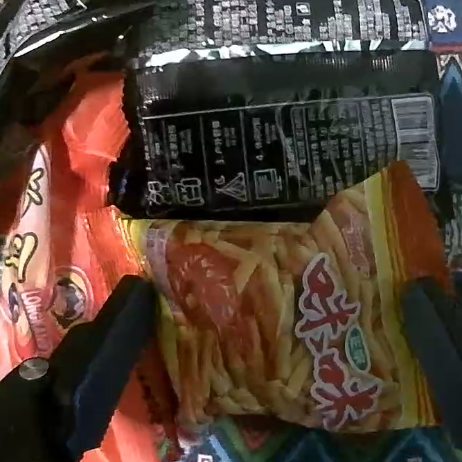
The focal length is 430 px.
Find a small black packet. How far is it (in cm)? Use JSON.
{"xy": [262, 138], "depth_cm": 12.0}
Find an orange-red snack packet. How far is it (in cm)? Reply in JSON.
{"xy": [281, 320], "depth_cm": 10.3}
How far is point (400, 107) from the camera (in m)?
0.12
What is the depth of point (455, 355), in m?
0.07
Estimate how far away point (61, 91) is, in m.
0.11
